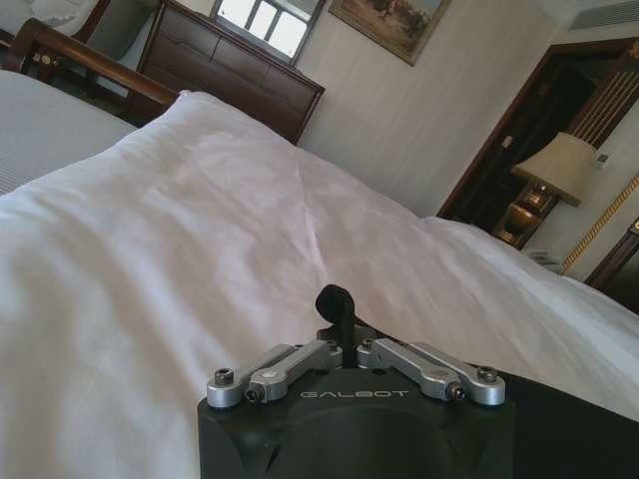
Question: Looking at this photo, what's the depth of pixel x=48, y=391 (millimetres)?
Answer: Approximately 182 millimetres.

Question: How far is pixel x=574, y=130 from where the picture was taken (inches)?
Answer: Approximately 103.1 inches.

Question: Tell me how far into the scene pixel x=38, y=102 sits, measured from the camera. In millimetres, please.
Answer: Approximately 979 millimetres.

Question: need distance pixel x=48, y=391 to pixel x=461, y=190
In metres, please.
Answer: Approximately 3.699 metres.

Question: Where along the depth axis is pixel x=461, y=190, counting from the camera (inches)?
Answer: Approximately 140.2 inches.

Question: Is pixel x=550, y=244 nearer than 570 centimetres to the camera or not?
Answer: Yes.

